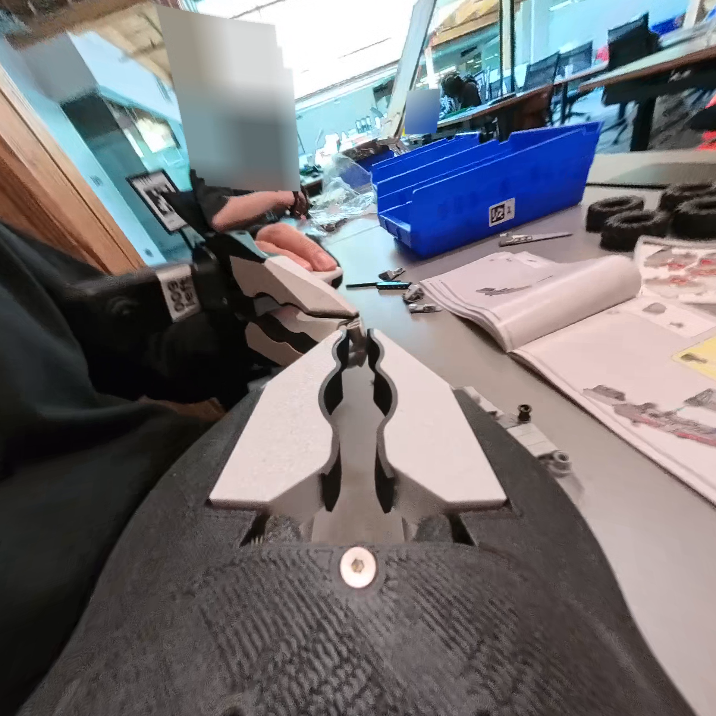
In terms of distance to the camera, between point [572, 76] and point [663, 513] the larger belongs to point [572, 76].
In camera coordinates, point [495, 464] has a depth of 71 mm.
Between point [18, 262] and point [634, 428], the one that comes first in depth is point [634, 428].
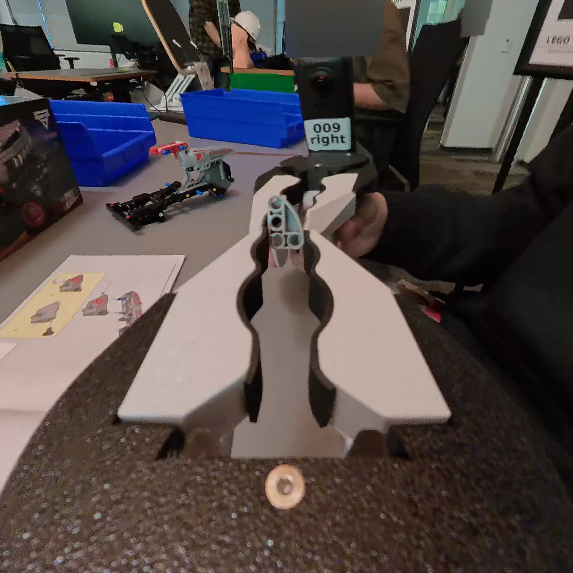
In terms of distance to the camera, between point [317, 481] and point [359, 343] the larger belongs to point [359, 343].
In camera coordinates, point [473, 257] has a depth of 322 mm.
Between point [192, 367] and point [239, 279], the one that comes first in depth is point [192, 367].
